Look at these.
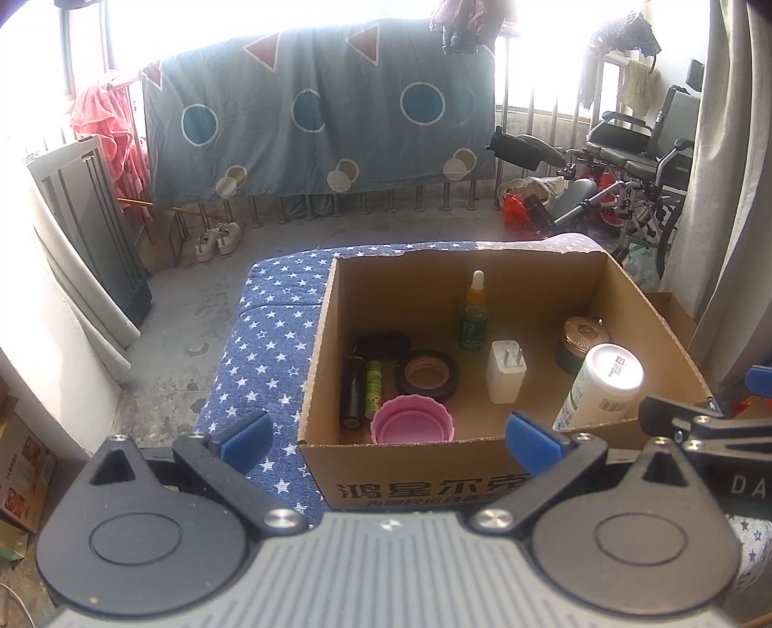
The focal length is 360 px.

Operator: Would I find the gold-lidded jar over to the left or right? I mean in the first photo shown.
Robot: right
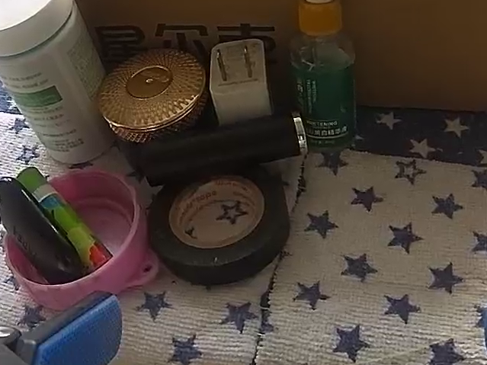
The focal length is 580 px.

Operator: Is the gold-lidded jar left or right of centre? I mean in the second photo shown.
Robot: left
